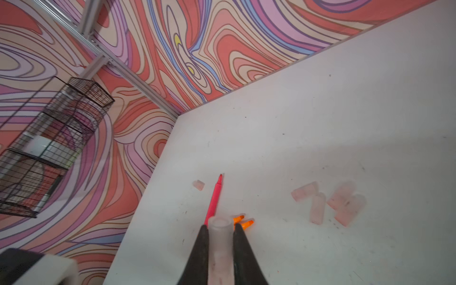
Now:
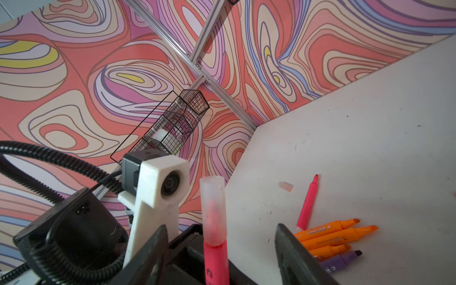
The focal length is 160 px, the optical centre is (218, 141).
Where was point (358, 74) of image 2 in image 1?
[256, 75]
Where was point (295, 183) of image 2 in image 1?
[206, 181]
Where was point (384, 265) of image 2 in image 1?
[254, 250]
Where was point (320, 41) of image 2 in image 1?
[225, 40]
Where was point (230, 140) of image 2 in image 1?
[150, 132]
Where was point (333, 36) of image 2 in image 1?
[235, 38]
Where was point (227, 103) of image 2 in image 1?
[141, 90]
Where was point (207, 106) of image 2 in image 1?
[111, 99]
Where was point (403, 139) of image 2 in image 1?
[274, 144]
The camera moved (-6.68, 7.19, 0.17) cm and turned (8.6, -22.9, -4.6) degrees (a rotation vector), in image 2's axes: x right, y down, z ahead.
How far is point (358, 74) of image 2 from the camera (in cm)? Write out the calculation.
Match in image 1: (256, 75)
Lens distortion: small
Corrected for the turn = (256, 75) rotated by (-8.6, 22.9, 4.6) degrees = (336, 98)
Disparity in y = 98 - 74 = 24 px
Pixels from centre = 98 - 141 = -43 px
Depth = (focal length · move down - pixels from centre · move ahead) / disparity = (160 · 7.19 - (-43) · 0.17) / 24 = (1150.4 - (-7.31)) / 24 = 1157.71 / 24 = 48.2 cm
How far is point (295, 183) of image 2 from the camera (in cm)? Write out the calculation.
Match in image 1: (206, 181)
Lens distortion: small
Corrected for the turn = (206, 181) rotated by (-8.6, 22.9, 4.6) degrees = (268, 212)
Disparity in y = 212 - 183 = 29 px
Pixels from centre = 212 - 141 = 71 px
Depth = (focal length · move down - pixels from centre · move ahead) / disparity = (160 · 7.19 - 71 · 0.17) / 29 = (1150.4 - 12.07) / 29 = 1138.33 / 29 = 39.3 cm
